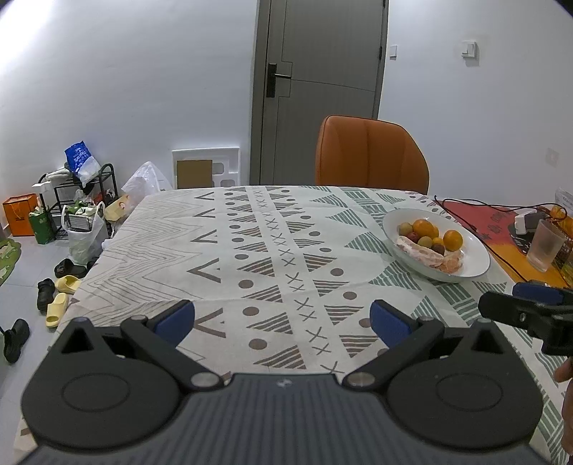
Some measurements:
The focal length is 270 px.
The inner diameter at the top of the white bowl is 19 cm.
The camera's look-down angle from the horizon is 31°.
